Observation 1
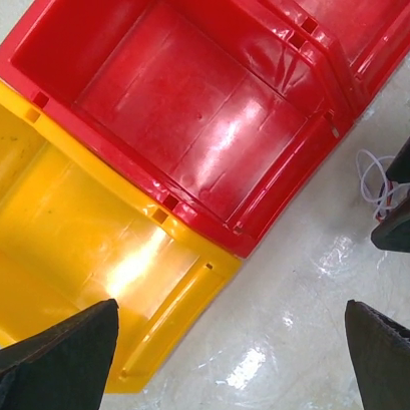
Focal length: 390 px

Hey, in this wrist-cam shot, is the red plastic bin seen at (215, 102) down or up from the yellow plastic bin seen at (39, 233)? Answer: up
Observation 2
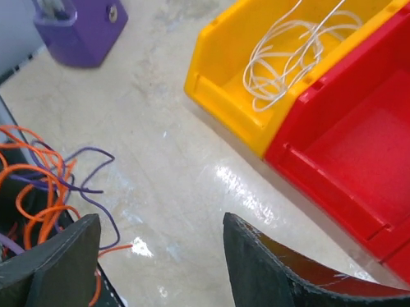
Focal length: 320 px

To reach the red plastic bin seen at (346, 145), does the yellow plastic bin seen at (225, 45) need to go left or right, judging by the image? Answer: right
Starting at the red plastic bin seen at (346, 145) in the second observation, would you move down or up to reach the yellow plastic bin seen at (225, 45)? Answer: up
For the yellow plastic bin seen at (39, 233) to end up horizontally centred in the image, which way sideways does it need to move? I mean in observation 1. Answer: right
